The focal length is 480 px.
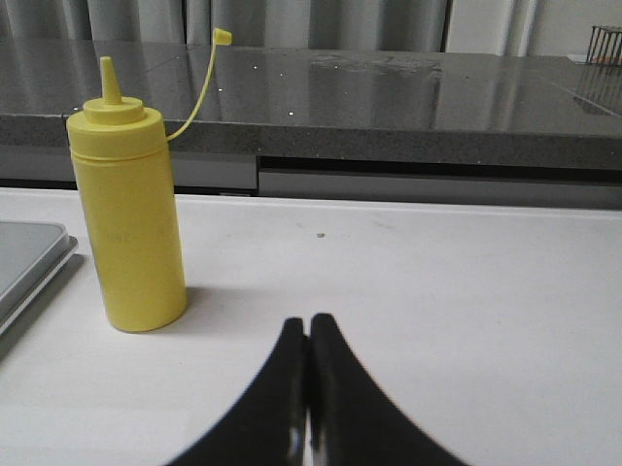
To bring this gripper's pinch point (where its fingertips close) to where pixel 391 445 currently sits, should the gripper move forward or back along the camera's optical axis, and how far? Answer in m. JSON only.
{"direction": "back", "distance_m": 0.052}

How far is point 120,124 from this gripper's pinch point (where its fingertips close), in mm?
246

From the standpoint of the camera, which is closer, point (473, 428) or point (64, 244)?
point (473, 428)

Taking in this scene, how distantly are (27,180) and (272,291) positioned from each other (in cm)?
39.6

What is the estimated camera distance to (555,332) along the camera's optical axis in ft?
1.27

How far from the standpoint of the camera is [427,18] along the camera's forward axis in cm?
108.0

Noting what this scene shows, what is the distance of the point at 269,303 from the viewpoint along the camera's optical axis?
41.2 cm

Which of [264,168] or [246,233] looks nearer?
[246,233]

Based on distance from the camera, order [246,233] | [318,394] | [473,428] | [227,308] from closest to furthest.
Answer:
[318,394], [473,428], [227,308], [246,233]

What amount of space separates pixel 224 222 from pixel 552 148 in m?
0.38

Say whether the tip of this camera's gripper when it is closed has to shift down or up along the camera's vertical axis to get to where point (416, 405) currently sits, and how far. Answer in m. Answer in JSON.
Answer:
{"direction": "down", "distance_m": 0.089}

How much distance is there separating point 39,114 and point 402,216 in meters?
0.44

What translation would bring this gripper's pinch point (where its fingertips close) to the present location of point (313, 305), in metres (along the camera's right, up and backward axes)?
(0.001, -0.040, -0.294)

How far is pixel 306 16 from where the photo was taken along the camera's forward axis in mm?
1085

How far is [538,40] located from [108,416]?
112.8 centimetres

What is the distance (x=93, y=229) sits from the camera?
333 mm

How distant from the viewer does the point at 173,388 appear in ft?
1.07

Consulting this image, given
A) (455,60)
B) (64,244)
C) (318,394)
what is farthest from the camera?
(455,60)

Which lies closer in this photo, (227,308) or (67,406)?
(67,406)

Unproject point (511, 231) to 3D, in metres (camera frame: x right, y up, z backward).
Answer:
(0.225, -0.011, -0.534)

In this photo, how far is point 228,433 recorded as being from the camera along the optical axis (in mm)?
68

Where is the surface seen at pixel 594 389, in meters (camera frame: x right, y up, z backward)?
(0.197, -0.116, -0.332)

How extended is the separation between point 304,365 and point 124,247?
27.6cm

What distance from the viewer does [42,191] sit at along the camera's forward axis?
1.970 ft

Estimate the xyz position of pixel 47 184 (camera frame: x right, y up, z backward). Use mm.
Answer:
(-335, 47, -619)

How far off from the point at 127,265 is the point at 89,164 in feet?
0.25

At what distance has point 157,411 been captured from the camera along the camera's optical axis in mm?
310
